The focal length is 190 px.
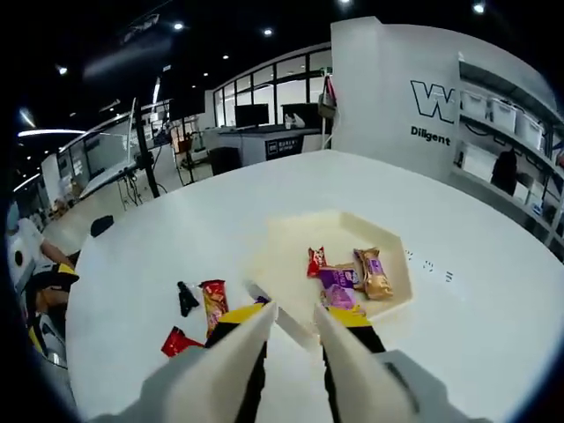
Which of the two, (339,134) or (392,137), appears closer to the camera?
(392,137)

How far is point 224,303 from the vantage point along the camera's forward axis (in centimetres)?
18.4

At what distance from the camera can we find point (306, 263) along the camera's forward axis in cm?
24.5

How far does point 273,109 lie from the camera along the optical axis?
11.900 feet

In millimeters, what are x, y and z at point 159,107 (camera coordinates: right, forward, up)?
(-4237, 3970, 3707)

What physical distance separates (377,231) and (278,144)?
1973 mm

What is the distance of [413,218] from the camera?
352 mm

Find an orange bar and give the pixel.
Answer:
(213, 302)

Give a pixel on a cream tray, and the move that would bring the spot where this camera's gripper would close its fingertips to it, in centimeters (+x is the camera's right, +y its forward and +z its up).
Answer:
(294, 221), offset (-0.6, 16.9, 5.6)

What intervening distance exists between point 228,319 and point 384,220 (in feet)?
1.143

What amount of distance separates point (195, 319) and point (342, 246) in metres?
0.230

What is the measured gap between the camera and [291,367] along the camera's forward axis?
13.6 cm

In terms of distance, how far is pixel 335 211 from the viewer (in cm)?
31.5

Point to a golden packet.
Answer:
(375,273)

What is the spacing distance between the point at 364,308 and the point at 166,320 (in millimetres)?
238

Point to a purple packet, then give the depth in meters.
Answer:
(335, 285), 0.178 meters

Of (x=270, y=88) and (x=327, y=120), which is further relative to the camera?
(x=270, y=88)

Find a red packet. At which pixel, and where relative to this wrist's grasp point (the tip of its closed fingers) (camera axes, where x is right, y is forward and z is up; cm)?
(315,260), offset (2.0, 10.4, 0.6)

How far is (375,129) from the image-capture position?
6.659 feet

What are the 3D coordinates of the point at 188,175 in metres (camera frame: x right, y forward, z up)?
(-2.088, 3.254, 0.934)

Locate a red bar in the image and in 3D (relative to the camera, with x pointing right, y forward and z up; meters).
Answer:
(176, 339), at (-0.120, 0.137, -0.123)

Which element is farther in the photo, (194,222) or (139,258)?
(194,222)

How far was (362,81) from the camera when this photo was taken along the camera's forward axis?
172.3 centimetres
